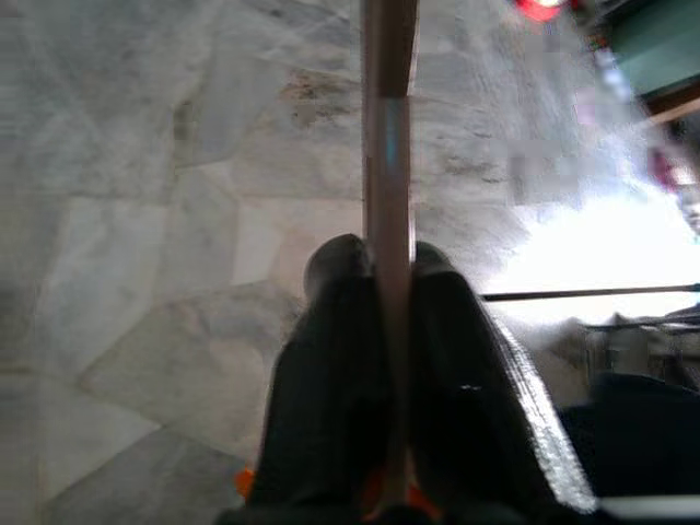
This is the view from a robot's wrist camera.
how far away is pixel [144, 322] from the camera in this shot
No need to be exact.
0.71 m
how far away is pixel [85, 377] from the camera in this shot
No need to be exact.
0.65 m
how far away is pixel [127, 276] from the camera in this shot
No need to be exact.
0.71 m
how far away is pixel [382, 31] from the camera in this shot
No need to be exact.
0.07 m
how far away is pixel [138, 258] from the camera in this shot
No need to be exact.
0.73 m
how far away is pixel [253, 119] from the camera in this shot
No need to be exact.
0.89 m
